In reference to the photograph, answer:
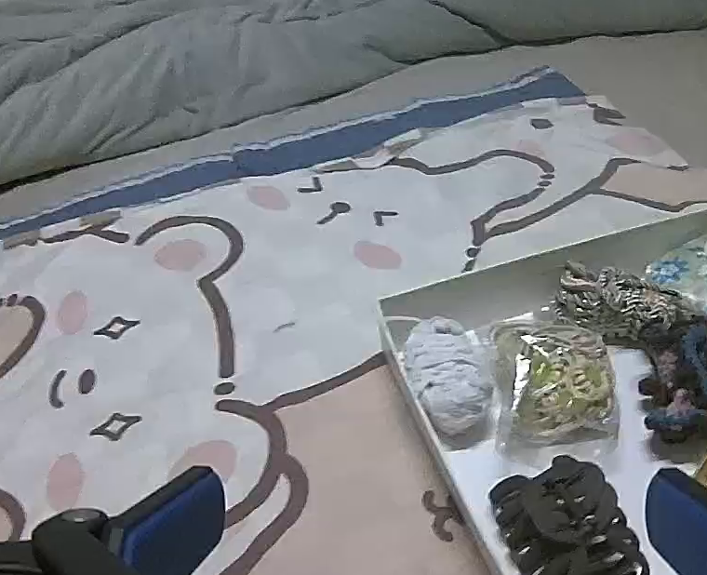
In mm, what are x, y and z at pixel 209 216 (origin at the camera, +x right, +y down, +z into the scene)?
(-131, -65, 622)

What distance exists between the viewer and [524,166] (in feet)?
2.14

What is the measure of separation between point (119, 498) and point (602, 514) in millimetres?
280

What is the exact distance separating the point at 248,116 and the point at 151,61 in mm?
139

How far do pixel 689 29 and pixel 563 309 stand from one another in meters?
0.77

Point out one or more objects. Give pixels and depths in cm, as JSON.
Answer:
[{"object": "bear-print blanket", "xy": [84, 343], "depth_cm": 51.0}, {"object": "grey scrunchie", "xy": [451, 385], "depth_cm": 40.4}, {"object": "rumpled grey duvet", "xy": [251, 8], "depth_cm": 84.5}]

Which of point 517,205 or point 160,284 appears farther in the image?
point 517,205

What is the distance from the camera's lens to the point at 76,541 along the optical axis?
0.09 metres

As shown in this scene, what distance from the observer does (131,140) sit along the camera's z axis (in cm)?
77.9

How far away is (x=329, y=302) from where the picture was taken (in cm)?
53.3

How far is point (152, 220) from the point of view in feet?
2.04

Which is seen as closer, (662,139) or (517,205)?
(517,205)

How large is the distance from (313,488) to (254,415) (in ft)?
0.24

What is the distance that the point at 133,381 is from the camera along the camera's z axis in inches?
18.79

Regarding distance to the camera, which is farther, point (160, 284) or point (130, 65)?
point (130, 65)

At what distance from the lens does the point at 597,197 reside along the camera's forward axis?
23.57 inches

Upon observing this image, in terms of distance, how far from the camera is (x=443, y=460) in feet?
1.16

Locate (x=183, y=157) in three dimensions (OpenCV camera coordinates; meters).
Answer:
(-0.191, -0.144, 0.752)
